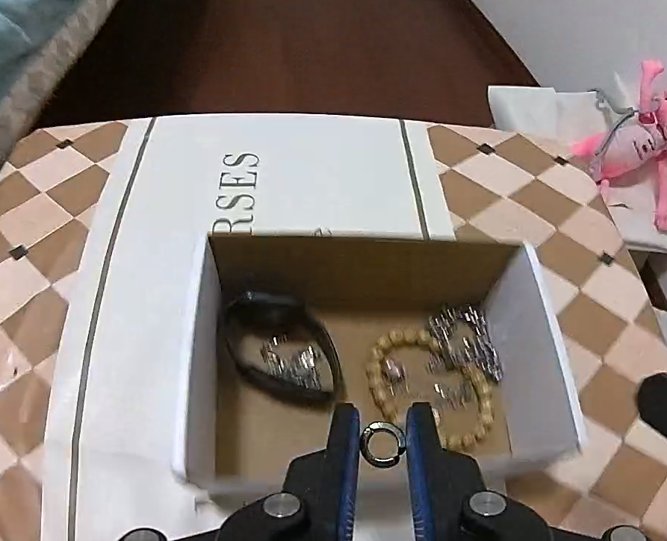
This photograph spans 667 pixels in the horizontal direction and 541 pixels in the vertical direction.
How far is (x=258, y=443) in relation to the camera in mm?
234

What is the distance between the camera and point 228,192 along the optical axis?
1.097 ft

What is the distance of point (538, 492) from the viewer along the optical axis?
227 mm

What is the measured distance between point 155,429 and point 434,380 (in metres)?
0.165

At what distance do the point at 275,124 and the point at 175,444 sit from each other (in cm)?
29.4

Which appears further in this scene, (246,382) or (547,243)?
(547,243)

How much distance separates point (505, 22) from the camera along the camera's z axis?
132.4cm

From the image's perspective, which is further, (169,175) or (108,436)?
(169,175)

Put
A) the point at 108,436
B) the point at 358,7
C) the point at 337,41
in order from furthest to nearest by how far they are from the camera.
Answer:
1. the point at 358,7
2. the point at 337,41
3. the point at 108,436

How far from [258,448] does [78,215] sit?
0.731 ft

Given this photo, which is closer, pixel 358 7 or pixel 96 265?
pixel 96 265

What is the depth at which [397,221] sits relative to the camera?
33.2 cm

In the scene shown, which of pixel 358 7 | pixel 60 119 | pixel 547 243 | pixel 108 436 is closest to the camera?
pixel 108 436

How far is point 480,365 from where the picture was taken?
264 millimetres

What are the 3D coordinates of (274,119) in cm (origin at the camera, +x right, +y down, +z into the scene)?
(-5.3, -13.3, 38.7)

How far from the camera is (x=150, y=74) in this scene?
117.7 cm

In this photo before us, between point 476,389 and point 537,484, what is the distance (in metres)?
0.071

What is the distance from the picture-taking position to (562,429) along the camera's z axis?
192 mm

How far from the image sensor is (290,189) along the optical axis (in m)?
0.341

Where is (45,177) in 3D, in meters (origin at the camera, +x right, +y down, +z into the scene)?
(-0.248, -0.081, 0.331)

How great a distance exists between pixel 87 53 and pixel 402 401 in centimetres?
153.7

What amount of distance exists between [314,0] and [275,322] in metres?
1.664

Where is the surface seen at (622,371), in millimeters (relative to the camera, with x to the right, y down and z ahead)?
(207, 72, 276)
